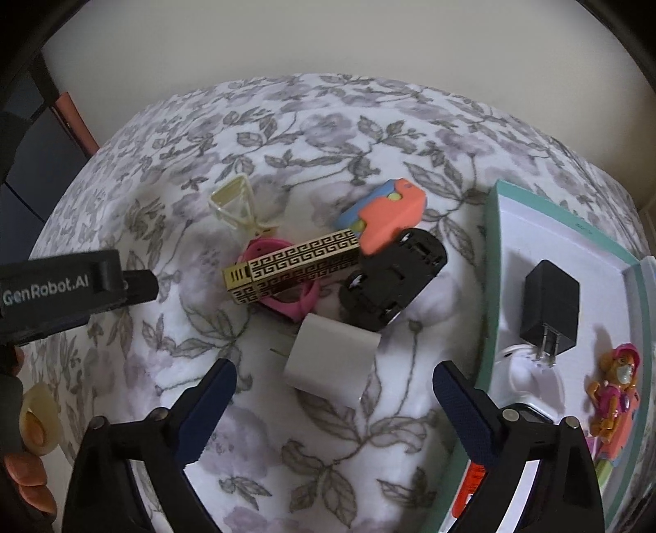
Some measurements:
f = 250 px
range the cream hair clip at pixel [236, 203] to the black toy car at pixel [392, 281] (m): 0.112
range the gold patterned bar at pixel [293, 265] to the black charger at pixel [550, 308] (m): 0.159
range the teal-rimmed white tray at pixel [498, 263] to the surface at [176, 129] (m): 0.489
range the orange-and-blue toy at pixel [390, 215] to the floral blanket at pixel [312, 135] (m): 0.154
range the white charger block at pixel [330, 363] to the surface at [487, 187] (m): 0.211
